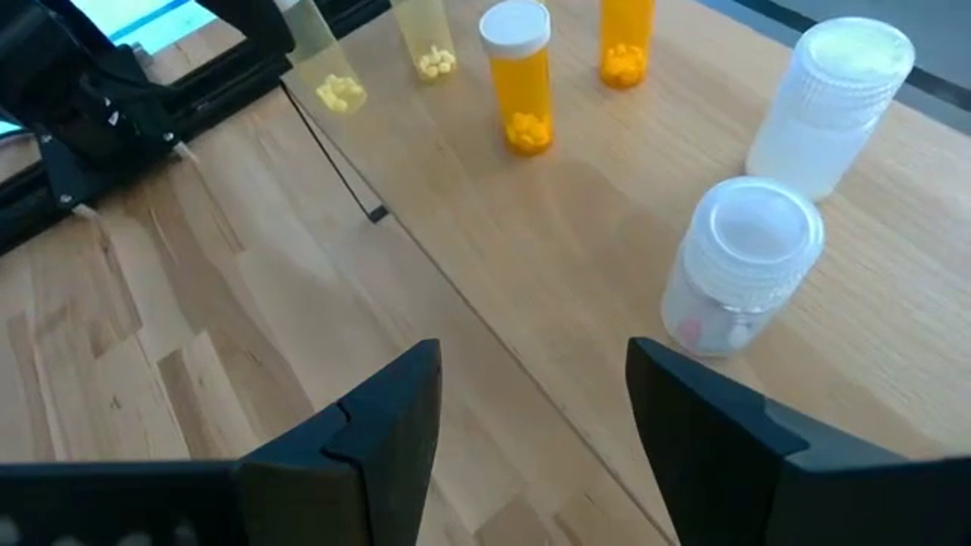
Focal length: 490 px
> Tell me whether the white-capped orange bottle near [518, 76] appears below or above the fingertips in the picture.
Above.
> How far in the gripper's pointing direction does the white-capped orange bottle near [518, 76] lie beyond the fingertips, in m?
~0.11 m.
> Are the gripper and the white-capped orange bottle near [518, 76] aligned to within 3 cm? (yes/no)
No.
